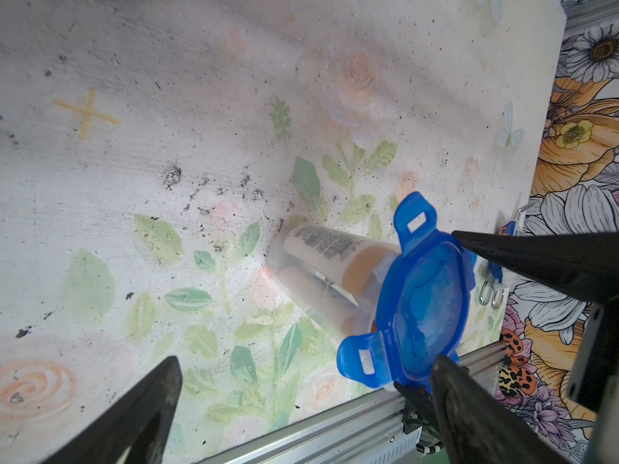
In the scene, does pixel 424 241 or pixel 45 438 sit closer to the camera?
pixel 424 241

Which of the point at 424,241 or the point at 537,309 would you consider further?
the point at 537,309

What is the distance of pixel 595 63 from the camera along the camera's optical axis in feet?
1.895

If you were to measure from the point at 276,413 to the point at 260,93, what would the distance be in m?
0.308

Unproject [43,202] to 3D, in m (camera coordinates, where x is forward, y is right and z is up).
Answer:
(0.161, -0.165, 0.018)

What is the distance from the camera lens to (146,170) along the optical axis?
0.615ft

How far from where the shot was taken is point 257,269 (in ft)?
0.817

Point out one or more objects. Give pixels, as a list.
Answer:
- orange cap (367,265)
- white bottle (324,245)

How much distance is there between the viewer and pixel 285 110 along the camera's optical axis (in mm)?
239

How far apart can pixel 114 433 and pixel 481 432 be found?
3.75 inches

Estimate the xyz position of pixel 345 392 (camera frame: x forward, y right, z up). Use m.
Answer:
(0.352, 0.048, -0.200)

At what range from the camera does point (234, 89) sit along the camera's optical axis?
0.211 metres

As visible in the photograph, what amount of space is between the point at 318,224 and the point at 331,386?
0.200 m

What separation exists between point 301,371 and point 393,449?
0.277 metres

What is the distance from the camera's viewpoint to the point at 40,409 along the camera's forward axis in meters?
0.177

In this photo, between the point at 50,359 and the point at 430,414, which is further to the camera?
the point at 50,359

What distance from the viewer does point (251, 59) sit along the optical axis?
21.5cm

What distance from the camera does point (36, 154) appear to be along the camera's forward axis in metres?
0.155
